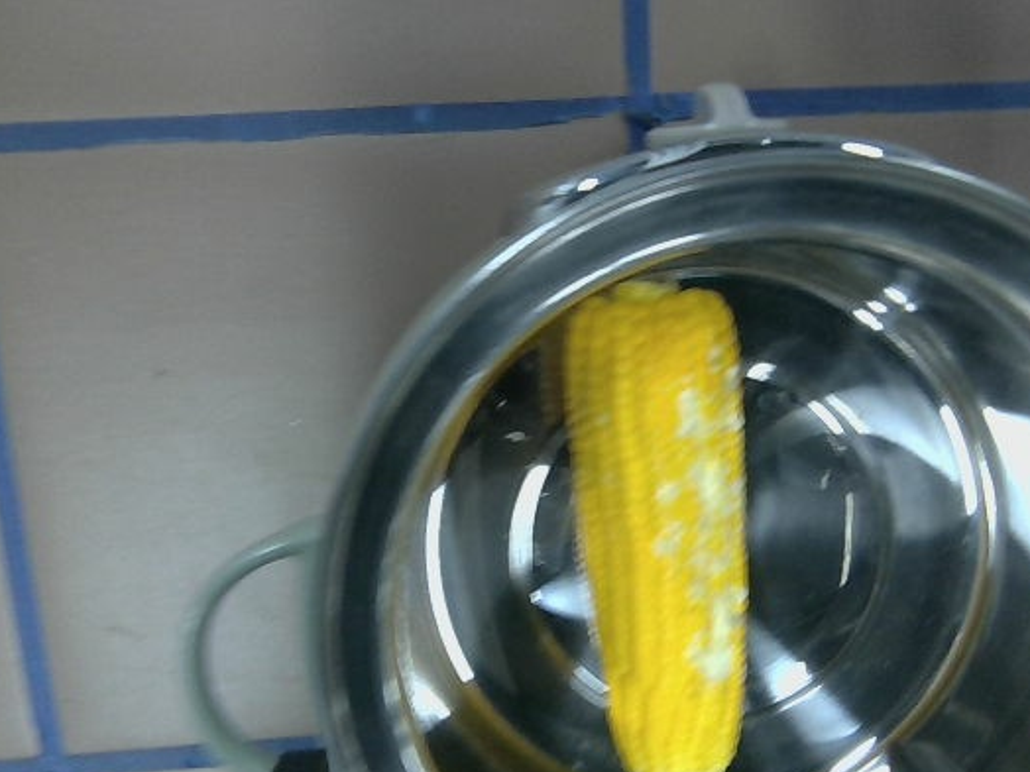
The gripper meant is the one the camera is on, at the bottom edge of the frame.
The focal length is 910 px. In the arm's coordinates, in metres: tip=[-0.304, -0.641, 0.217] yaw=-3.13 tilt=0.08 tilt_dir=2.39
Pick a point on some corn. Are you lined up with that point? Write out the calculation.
Corn: pixel (653, 393)
Going straight down, the gripper lands at: (538, 528)
Error right in the image ≈ 0.031 m
Error up in the image ≈ 0.054 m
Image right, in the arm's axes = (cos(yaw), sin(yaw)) = (cos(-3.13), sin(-3.13)) = (-1.000, -0.012)
Image up, in the arm's axes = (-sin(yaw), cos(yaw)) = (0.012, -1.000)
Move = error right * image right + error up * image up = 0.031 * (-1.000, -0.012) + 0.054 * (0.012, -1.000) = (-0.030, -0.054) m
New position = tip + move = (-0.304, -0.641) + (-0.030, -0.054) = (-0.334, -0.695) m
Length of the move = sqrt((-0.030)^2 + (-0.054)^2) = 0.062 m
Lined up (within 0.02 m)? 0.062 >= 0.02, so no
